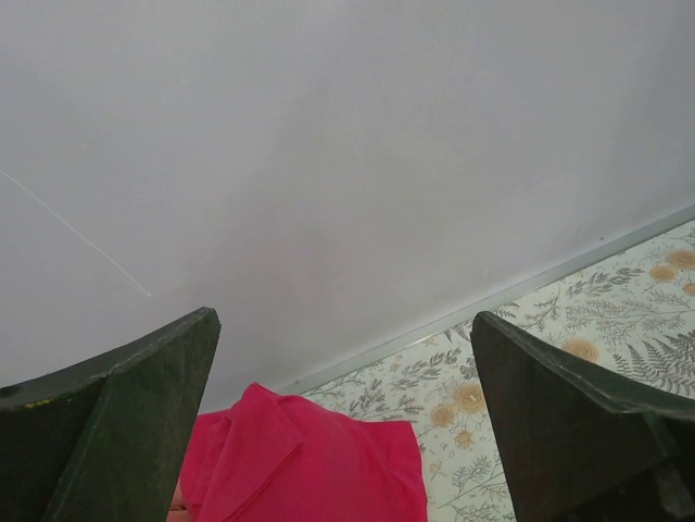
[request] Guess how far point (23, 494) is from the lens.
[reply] 6.5 cm.
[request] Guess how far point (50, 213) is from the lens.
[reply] 38.8 cm.
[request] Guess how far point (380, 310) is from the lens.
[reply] 59.1 cm.
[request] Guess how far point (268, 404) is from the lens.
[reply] 42.1 cm.
